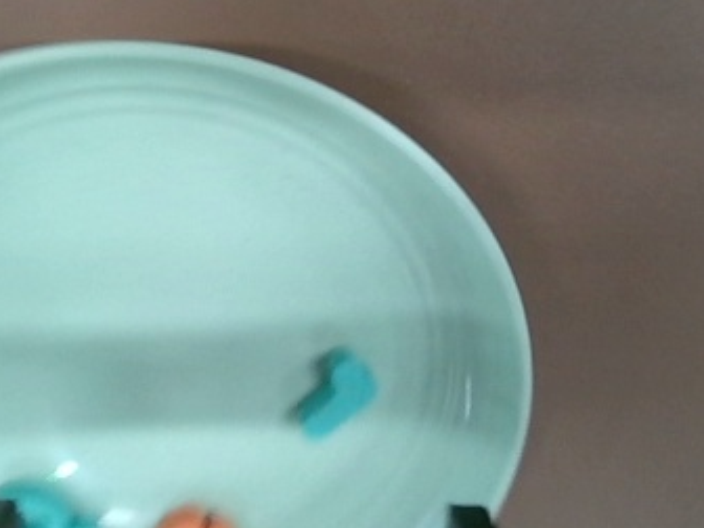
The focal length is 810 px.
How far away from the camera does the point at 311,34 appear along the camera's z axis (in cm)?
19.3

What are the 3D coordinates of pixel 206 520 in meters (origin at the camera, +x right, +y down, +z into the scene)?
(-0.044, 0.077, 0.245)

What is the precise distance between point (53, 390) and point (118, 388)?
1.8 cm

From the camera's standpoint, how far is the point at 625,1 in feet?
0.657

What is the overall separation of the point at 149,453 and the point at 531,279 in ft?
0.393

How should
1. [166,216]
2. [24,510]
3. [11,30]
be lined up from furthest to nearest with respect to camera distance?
1. [24,510]
2. [166,216]
3. [11,30]

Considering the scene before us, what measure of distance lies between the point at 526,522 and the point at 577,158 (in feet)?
0.409

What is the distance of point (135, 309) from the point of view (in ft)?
0.701

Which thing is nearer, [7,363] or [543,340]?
[7,363]

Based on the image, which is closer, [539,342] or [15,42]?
[15,42]

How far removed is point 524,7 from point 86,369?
148 millimetres

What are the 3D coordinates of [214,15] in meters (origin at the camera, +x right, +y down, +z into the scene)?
(-0.032, -0.058, 0.187)

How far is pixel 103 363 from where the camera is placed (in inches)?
8.63

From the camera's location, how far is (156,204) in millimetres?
201

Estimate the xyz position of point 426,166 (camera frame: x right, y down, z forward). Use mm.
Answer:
(17, -23, 190)

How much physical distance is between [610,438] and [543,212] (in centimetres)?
8.3

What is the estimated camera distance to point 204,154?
197 mm

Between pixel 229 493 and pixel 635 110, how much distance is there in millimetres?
158

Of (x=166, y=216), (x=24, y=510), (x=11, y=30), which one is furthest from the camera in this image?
(x=24, y=510)

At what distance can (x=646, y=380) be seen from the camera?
0.252 metres

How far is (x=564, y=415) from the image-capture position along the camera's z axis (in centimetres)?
25.4

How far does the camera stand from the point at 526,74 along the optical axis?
0.205 metres
